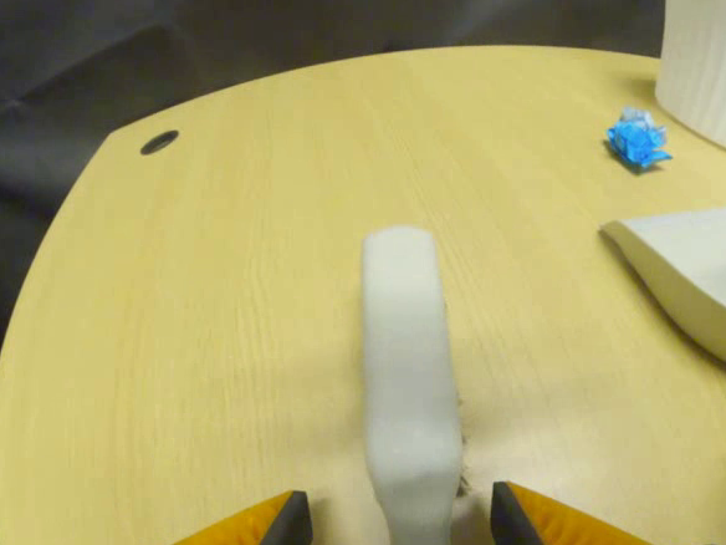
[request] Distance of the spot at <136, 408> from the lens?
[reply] 8.4 inches
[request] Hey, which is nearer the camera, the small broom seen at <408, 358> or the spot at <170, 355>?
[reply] The small broom seen at <408, 358>
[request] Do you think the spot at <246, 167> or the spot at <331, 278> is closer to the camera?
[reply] The spot at <331, 278>
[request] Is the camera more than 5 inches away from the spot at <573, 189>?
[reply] Yes
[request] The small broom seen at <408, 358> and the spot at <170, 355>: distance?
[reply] 7.0 inches
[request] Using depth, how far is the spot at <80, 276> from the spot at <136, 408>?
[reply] 7.6 inches
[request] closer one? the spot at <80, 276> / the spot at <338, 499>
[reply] The spot at <338, 499>
